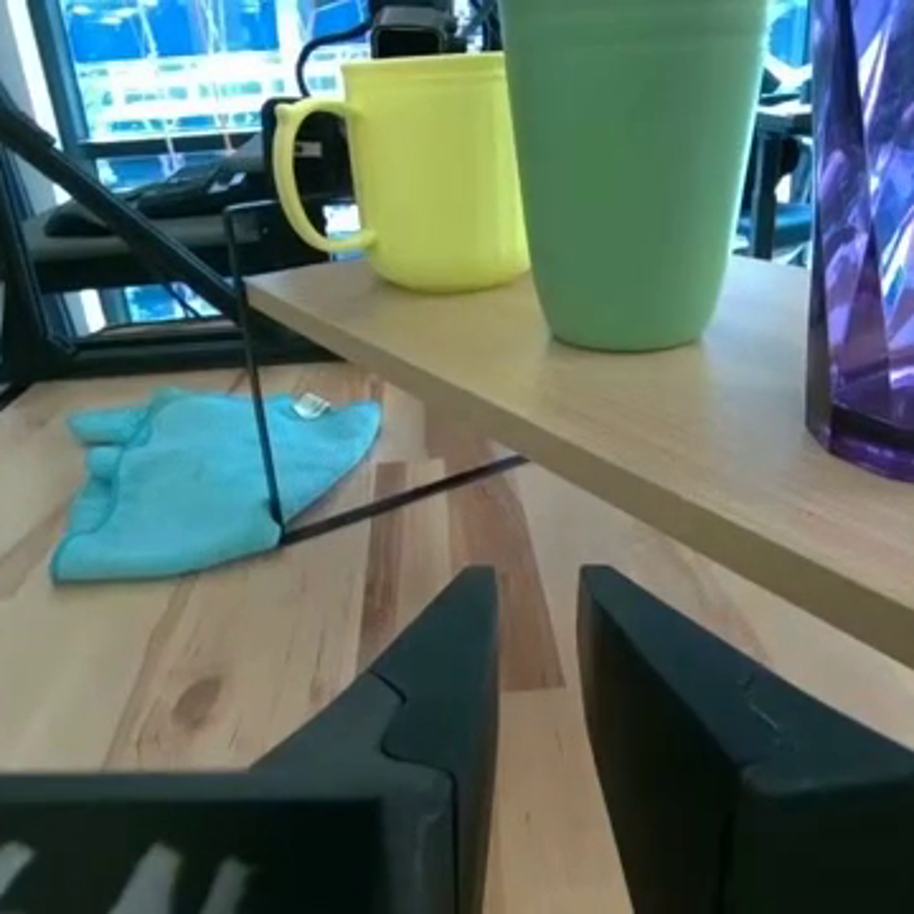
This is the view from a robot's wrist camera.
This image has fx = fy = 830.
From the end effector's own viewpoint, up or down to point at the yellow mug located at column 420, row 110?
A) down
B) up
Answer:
B
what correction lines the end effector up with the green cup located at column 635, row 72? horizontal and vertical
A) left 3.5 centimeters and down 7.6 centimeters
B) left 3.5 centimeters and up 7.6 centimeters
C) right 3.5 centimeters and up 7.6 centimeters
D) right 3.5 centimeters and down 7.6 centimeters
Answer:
C
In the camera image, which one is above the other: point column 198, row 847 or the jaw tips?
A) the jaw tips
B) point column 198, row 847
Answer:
A
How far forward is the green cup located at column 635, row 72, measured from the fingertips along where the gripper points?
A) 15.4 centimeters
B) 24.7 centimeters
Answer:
A
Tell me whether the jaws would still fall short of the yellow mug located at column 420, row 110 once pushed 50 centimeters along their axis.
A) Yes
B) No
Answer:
B
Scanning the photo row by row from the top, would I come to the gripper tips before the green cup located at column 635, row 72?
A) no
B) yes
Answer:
A
